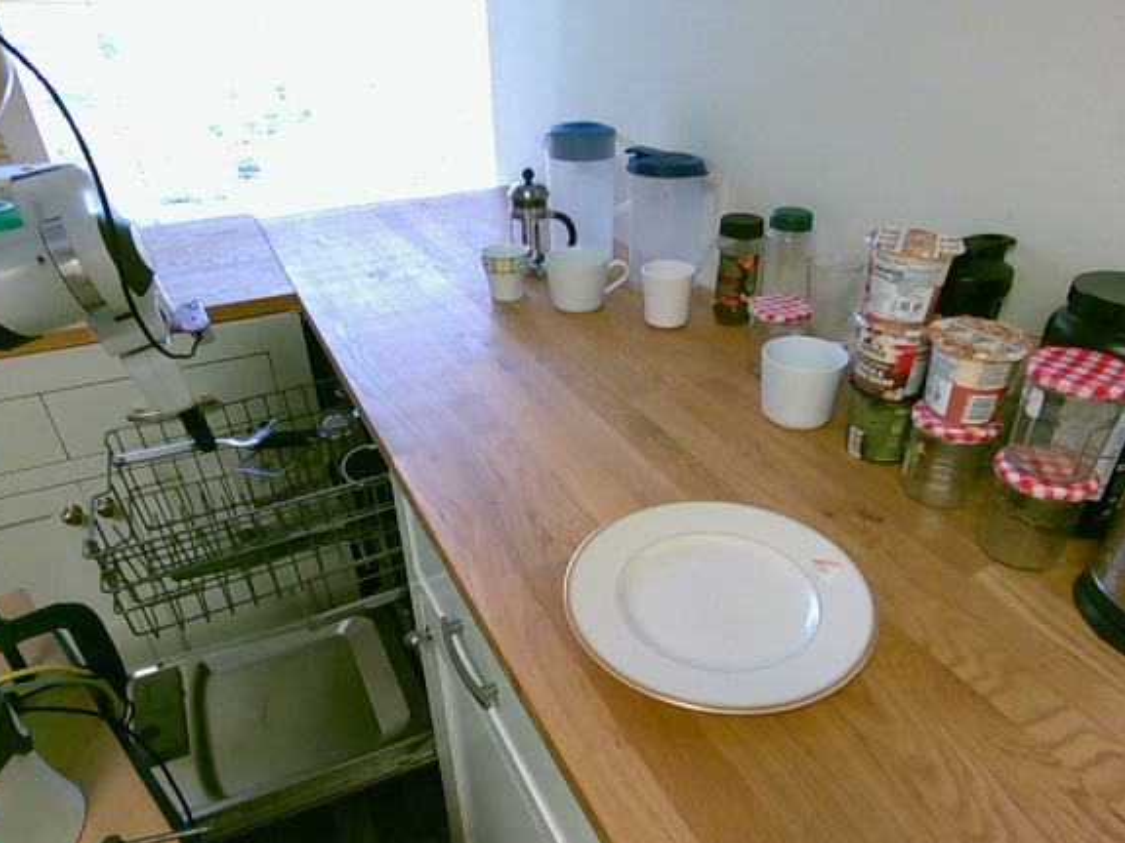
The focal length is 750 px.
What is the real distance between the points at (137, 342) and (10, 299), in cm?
12.3
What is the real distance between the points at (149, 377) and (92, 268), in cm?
13.9
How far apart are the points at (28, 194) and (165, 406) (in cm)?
23.6
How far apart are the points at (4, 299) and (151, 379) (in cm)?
15.2
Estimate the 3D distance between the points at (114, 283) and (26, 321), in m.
0.083
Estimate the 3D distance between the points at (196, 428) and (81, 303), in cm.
24.9
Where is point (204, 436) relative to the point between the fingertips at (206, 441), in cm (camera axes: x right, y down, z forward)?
0.6, -0.7, -1.7
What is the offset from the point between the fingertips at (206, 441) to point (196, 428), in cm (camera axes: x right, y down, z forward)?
0.3, -1.6, -2.9
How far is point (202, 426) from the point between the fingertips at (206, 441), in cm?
3.4
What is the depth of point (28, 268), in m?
0.685
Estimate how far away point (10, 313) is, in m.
0.690
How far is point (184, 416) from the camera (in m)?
0.923
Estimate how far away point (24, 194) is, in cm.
73.1
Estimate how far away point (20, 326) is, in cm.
70.3
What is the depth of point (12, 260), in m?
0.681
